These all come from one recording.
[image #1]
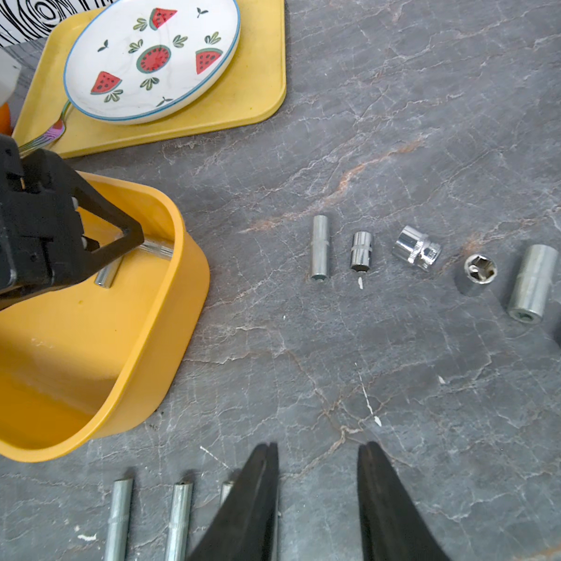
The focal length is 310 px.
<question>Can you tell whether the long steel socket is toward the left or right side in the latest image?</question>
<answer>Right.</answer>
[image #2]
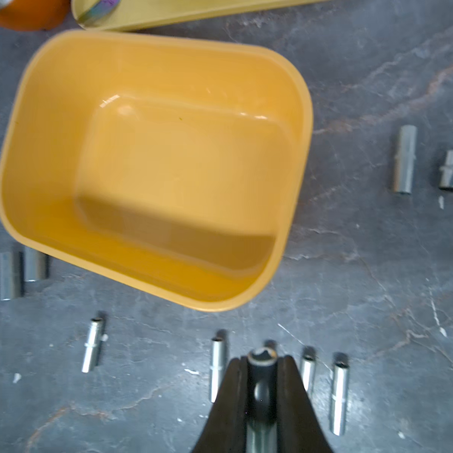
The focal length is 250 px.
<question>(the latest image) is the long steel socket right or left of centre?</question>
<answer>Left.</answer>
